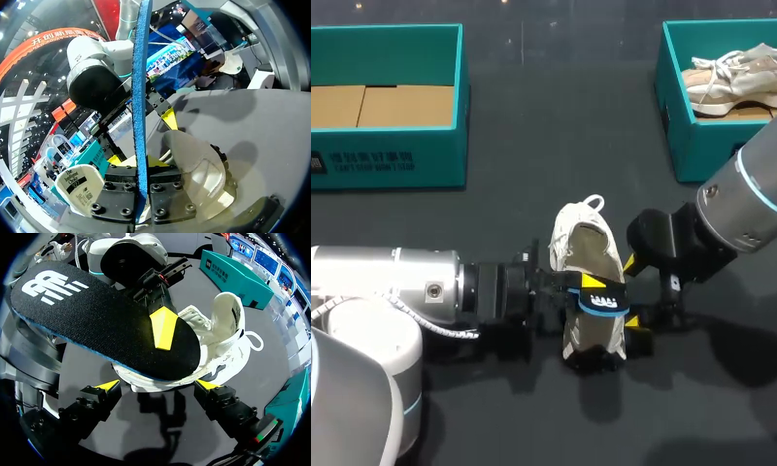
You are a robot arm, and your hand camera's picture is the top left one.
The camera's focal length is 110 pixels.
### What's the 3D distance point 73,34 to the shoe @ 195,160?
5.08 meters

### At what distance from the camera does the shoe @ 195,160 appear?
0.09 meters

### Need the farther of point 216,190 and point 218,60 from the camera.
point 218,60

